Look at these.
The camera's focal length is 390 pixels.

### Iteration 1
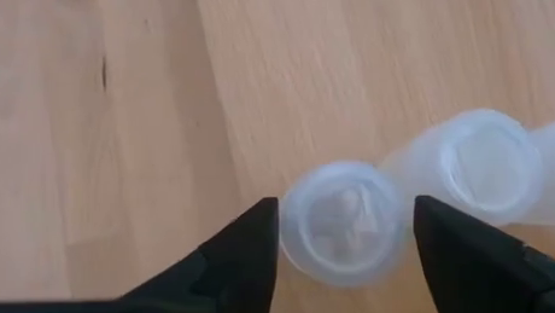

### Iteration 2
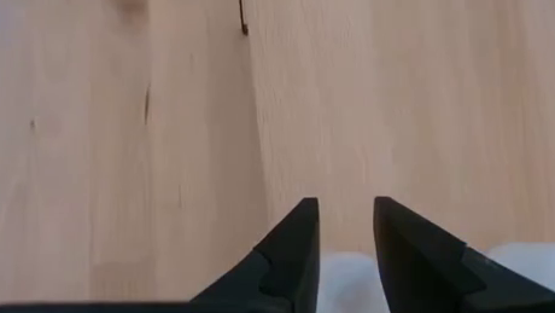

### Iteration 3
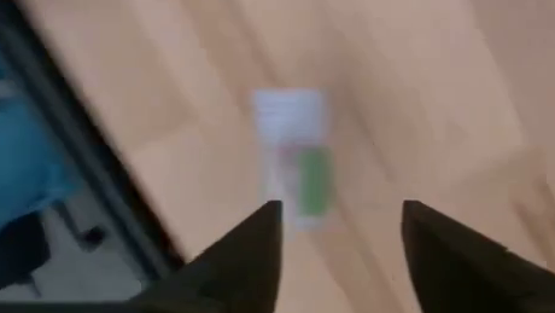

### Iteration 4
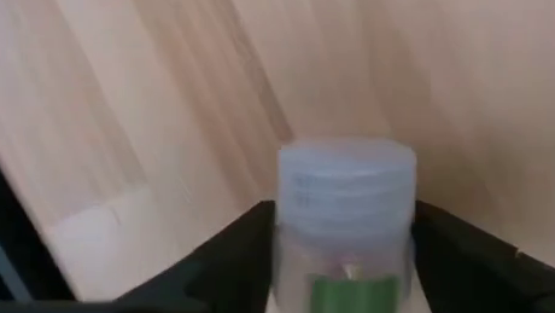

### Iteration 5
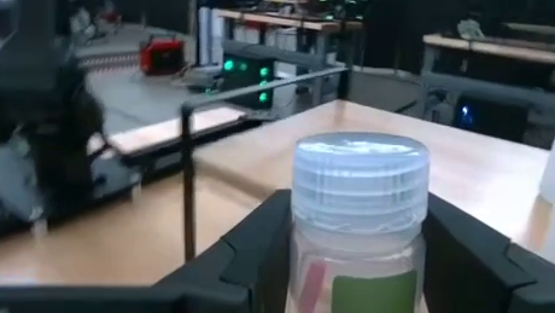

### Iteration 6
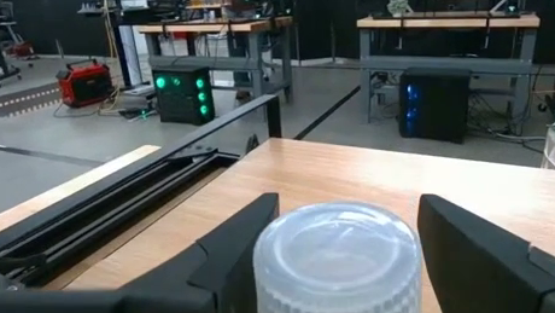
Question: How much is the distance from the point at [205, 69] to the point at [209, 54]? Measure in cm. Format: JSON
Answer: {"answer_cm": 22}

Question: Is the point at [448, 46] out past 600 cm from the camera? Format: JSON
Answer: {"answer": false}

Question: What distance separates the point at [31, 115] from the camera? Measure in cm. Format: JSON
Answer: {"answer_cm": 361}

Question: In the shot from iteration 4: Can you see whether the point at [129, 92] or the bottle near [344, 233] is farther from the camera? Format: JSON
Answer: {"answer": "point at [129, 92]"}

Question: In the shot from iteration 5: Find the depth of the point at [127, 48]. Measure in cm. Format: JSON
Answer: {"answer_cm": 409}

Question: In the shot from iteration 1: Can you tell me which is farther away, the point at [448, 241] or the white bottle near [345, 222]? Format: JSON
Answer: {"answer": "white bottle near [345, 222]"}

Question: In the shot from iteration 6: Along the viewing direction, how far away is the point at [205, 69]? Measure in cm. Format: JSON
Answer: {"answer_cm": 292}

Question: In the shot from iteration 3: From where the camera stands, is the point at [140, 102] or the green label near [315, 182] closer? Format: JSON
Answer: {"answer": "green label near [315, 182]"}

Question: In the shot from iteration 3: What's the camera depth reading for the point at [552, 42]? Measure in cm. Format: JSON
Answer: {"answer_cm": 17}

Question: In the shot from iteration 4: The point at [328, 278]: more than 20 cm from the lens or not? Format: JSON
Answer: {"answer": false}

